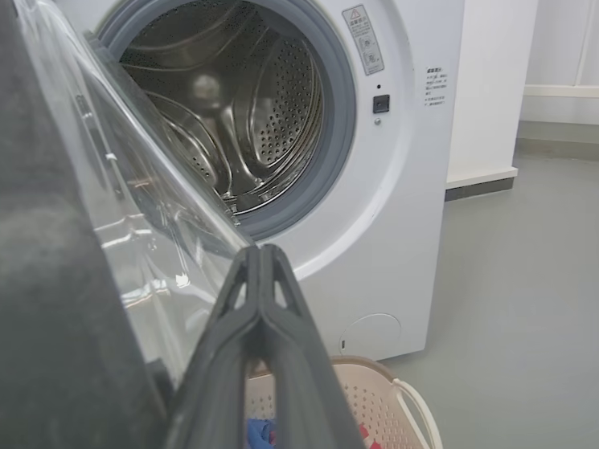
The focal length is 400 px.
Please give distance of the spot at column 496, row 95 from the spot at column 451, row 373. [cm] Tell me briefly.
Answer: Straight line: 87.4 cm.
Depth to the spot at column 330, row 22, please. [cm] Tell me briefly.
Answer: About 47.2 cm from the camera.
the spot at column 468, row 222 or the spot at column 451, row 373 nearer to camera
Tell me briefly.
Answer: the spot at column 451, row 373
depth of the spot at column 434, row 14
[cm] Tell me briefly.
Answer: Estimated at 47.5 cm.
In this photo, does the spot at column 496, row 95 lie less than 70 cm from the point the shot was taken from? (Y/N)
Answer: N
